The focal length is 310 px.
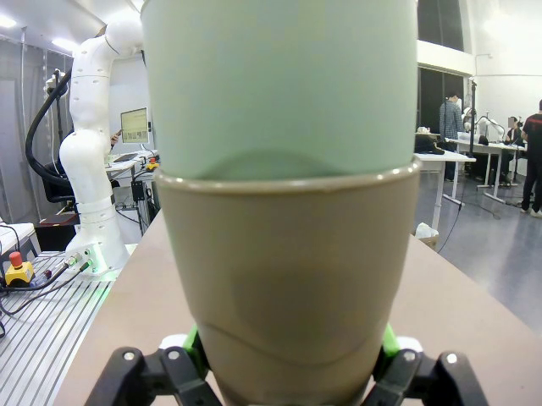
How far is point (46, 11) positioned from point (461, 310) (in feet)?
14.855

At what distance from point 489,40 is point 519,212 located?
358.9cm

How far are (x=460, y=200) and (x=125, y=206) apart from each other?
4.106 metres

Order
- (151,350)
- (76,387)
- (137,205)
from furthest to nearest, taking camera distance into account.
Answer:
(137,205), (151,350), (76,387)

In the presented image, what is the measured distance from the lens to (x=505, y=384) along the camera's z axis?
8.72 inches

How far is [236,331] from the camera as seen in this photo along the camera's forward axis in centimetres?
7.3

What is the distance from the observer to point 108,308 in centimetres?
40.5

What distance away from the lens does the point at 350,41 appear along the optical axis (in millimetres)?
48

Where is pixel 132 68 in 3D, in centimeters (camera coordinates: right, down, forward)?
(-210.9, -220.5, 394.7)

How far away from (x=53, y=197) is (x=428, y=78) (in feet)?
22.038

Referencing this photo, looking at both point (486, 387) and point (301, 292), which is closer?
point (301, 292)

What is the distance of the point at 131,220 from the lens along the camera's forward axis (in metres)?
2.360

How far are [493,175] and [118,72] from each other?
6257mm

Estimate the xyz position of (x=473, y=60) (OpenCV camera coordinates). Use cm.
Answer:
(441.2, -330.5, 496.4)

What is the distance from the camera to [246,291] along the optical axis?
0.215 ft

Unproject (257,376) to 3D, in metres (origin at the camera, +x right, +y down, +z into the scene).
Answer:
(-0.004, 0.047, 0.078)

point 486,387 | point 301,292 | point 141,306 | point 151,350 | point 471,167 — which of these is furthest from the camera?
point 471,167

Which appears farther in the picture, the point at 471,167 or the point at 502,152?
the point at 471,167

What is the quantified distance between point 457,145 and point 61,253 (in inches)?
174.17

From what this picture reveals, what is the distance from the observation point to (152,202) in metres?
2.503

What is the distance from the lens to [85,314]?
0.592 m

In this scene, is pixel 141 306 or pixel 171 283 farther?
pixel 171 283

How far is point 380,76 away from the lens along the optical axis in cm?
5.2
